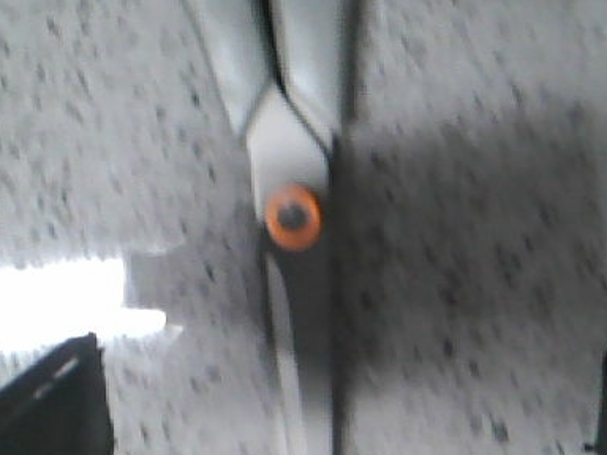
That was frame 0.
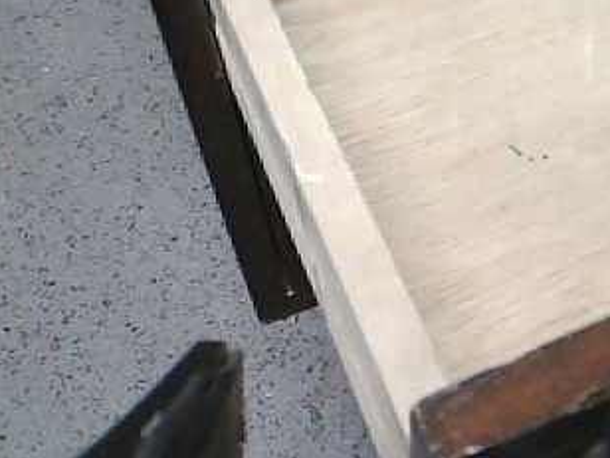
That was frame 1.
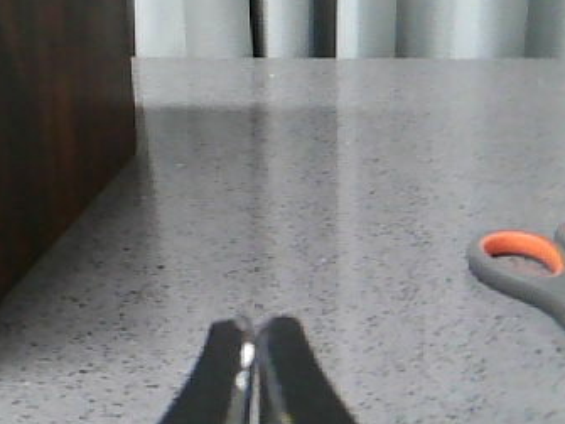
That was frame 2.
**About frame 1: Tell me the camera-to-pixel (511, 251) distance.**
22.0 centimeters.

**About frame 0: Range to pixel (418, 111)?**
15.7 centimeters.

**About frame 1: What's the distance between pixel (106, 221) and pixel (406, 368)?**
26.4 centimeters.

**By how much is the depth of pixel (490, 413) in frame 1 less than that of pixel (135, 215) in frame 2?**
30.2 centimeters.

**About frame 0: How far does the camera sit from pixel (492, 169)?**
15.8 centimeters.

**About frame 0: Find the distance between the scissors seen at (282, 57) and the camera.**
14.9 centimeters.

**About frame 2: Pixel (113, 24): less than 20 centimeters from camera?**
No.

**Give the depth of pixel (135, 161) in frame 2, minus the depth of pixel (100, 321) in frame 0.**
33.4 centimeters.

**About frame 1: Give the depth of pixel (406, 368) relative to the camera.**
14.8 centimeters.

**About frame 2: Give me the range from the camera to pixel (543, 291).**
33.4 centimeters.

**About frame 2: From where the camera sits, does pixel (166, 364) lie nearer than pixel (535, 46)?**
Yes.

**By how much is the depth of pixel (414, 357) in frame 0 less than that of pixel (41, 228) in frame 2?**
21.7 centimeters.

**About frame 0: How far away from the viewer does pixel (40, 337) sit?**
16.9 centimeters.

